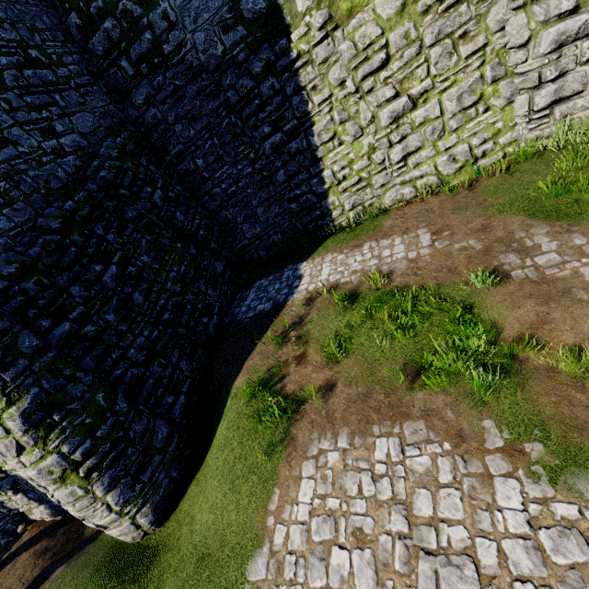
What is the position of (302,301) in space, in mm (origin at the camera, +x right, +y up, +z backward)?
(215, -190, -8102)

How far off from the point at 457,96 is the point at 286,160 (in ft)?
16.6

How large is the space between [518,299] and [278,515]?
5.39 m

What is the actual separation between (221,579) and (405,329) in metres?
5.19

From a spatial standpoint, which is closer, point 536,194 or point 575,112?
point 536,194

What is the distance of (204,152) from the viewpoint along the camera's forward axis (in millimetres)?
10078

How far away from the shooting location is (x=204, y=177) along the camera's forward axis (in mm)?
10383

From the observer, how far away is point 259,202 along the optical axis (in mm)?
10609

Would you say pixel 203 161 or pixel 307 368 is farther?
pixel 203 161

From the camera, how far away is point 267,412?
583 cm

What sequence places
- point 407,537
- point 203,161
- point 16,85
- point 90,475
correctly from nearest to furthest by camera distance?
point 407,537, point 90,475, point 16,85, point 203,161

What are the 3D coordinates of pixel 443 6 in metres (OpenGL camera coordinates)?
(3.59, 6.94, -7.11)

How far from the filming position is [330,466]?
4.83 metres

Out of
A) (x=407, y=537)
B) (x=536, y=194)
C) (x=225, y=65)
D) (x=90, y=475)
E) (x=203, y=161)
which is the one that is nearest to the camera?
(x=407, y=537)

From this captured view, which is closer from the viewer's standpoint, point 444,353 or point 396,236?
point 444,353

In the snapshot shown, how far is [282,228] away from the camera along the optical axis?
11.0 metres

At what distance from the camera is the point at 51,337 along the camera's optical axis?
589cm

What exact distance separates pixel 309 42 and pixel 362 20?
143 cm

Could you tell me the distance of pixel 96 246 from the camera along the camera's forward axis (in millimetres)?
7359

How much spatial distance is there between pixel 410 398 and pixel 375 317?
5.55 feet

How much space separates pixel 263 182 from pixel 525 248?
779 centimetres

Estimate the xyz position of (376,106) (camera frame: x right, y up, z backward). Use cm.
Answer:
(235, 537, -841)

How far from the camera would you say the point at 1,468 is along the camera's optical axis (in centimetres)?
719
